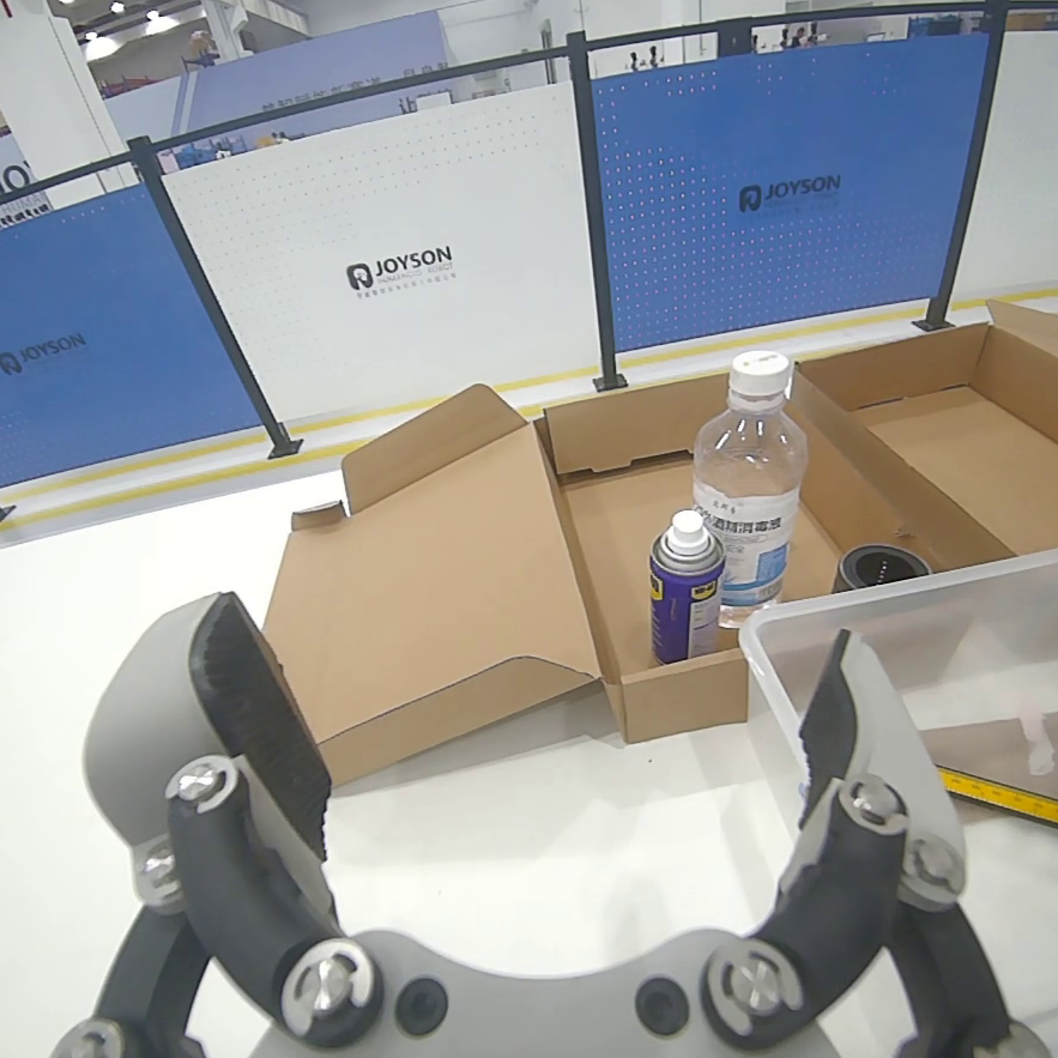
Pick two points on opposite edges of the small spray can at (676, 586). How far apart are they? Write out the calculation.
True size ≈ 4.1 cm
Opposite edges: (651, 586), (720, 586)
Size in pixels = 720 − 651 = 69 px
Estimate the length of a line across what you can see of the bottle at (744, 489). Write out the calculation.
True size ≈ 5.9 cm
Opposite edges: (694, 489), (798, 489)
Size in pixels = 798 − 694 = 104 px
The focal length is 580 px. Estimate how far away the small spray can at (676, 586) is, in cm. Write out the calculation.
Depth = focal length × true size / size in pixels = 580 × 4.1 / 69 = 34.5 cm
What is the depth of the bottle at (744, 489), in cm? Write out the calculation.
Depth = focal length × true size / size in pixels = 580 × 5.9 / 104 = 32.9 cm
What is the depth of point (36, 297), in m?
2.038
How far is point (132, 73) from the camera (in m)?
2.220
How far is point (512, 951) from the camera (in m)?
0.291
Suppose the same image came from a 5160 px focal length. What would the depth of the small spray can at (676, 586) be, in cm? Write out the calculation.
Depth = focal length × true size / size in pixels = 5160 × 4.1 / 69 = 306.6 cm
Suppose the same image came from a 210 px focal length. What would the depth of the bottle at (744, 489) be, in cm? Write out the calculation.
Depth = focal length × true size / size in pixels = 210 × 5.9 / 104 = 11.9 cm
